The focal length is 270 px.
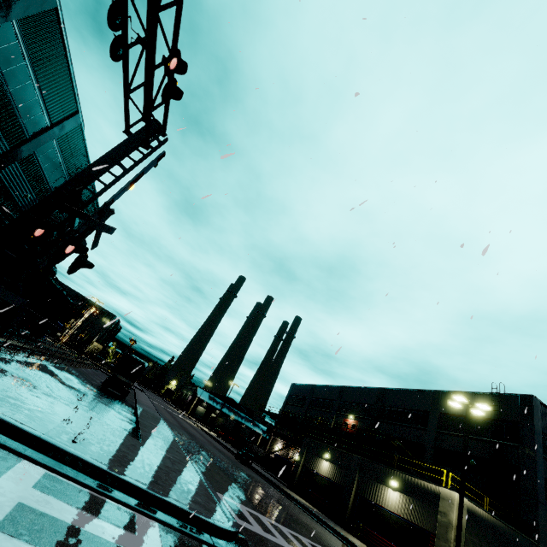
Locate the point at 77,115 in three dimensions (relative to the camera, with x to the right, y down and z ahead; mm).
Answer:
(-14859, -11946, 20719)

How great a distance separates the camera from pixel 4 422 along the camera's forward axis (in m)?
5.38

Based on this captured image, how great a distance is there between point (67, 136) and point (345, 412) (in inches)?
1760

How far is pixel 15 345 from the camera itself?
15.5 metres

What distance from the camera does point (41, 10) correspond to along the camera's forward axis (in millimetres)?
14211

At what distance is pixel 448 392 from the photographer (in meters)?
28.9

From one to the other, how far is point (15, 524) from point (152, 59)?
364 inches

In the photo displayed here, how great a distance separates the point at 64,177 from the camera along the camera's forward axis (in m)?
24.4

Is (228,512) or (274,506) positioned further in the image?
(274,506)

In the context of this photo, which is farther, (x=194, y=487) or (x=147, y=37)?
(x=194, y=487)

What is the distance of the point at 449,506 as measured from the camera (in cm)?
1605

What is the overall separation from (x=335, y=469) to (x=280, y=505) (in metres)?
10.1

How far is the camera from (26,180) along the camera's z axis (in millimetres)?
20719

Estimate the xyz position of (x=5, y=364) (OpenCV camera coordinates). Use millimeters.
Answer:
(-10953, 3721, 11180)

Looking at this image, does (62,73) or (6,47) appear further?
(62,73)

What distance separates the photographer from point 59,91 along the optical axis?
18.4 meters

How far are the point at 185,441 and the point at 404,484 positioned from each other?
632 inches

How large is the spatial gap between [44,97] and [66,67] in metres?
2.41

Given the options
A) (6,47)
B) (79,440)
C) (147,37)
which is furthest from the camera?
(6,47)

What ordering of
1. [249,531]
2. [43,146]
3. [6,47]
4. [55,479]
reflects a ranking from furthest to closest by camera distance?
[43,146], [6,47], [249,531], [55,479]

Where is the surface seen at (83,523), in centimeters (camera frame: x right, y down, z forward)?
(-293, 385, 421)

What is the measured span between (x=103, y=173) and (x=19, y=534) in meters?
8.66

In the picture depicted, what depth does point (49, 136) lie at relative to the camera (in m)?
19.7
